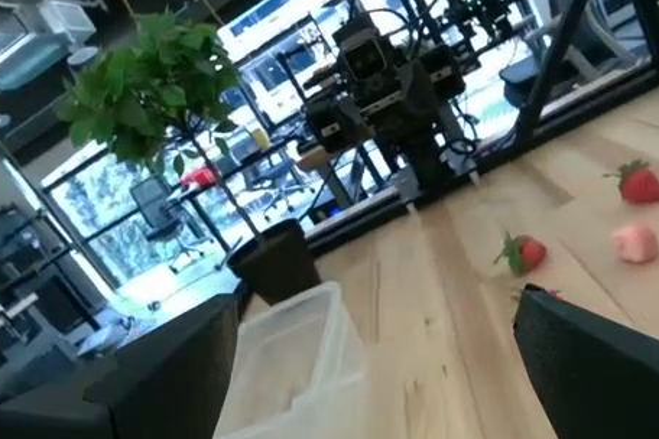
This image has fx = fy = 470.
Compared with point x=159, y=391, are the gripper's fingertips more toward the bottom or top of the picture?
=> top
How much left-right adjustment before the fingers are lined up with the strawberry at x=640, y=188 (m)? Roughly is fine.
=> right 0.28m
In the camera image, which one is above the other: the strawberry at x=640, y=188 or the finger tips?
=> the strawberry at x=640, y=188
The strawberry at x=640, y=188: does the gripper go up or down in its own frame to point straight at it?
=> down
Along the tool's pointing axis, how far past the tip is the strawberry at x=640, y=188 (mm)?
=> 320mm
